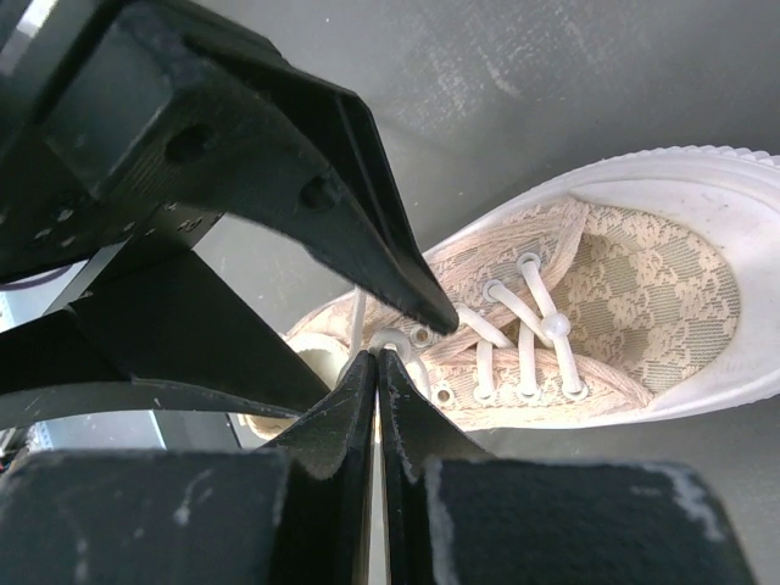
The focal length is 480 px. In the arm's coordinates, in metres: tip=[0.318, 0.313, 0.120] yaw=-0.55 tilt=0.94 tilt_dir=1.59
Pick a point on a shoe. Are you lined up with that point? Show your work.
Shoe: at (613, 293)
Where the gripper would land, going straight down: (508, 317)
Error right in the image ≈ 0.053 m
Error up in the image ≈ 0.020 m
Image right, in the arm's axes = (cos(yaw), sin(yaw)) = (cos(-0.55), sin(-0.55)) = (0.853, -0.523)
Image up, in the arm's axes = (-sin(yaw), cos(yaw)) = (0.523, 0.853)
Move = error right * image right + error up * image up = 0.053 * (0.853, -0.523) + 0.020 * (0.523, 0.853) = (0.056, -0.011) m
New position = tip + move = (0.318, 0.313) + (0.056, -0.011) = (0.374, 0.302) m
Length of the move = sqrt(0.056^2 + (-0.011)^2) = 0.057 m
Lined up (within 0.02 m)? 0.057 >= 0.02, so no
